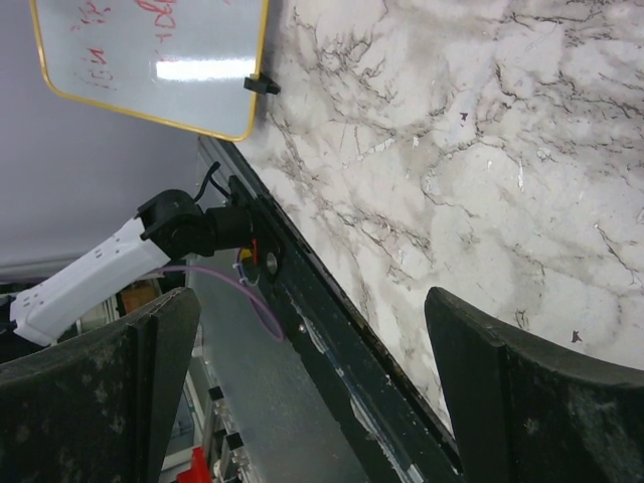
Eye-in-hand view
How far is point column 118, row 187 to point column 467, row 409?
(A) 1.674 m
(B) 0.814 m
(B)
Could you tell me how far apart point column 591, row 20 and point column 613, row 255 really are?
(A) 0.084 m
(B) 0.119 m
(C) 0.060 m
(B)
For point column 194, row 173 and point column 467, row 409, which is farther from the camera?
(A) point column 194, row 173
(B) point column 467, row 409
(A)
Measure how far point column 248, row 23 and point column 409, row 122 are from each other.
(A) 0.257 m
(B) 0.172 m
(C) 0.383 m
(A)
